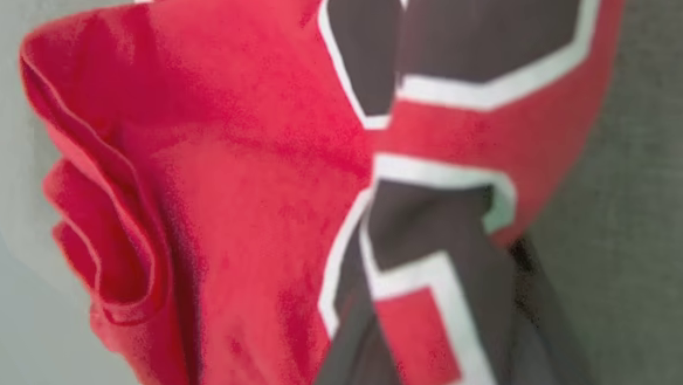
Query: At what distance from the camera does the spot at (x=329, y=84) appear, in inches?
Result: 5.7 inches, roughly.
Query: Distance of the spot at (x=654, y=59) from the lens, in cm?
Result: About 9.9 centimetres from the camera.
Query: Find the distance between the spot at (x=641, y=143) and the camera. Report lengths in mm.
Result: Close to 104 millimetres.
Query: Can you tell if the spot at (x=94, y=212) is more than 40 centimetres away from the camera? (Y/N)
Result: N
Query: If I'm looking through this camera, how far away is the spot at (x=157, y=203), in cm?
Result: 19.4 centimetres or so.
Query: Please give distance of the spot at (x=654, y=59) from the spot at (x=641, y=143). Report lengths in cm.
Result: That's roughly 1.6 centimetres.
